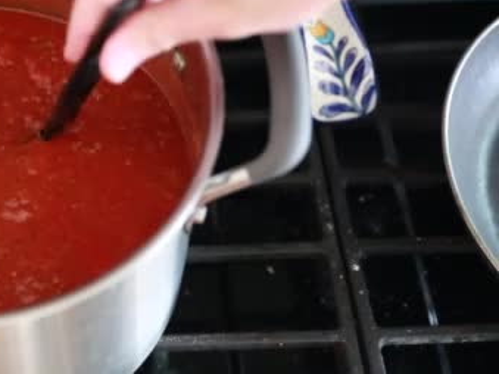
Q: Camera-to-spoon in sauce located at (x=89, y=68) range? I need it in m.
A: 0.815
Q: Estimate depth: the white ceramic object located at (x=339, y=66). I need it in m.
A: 0.963
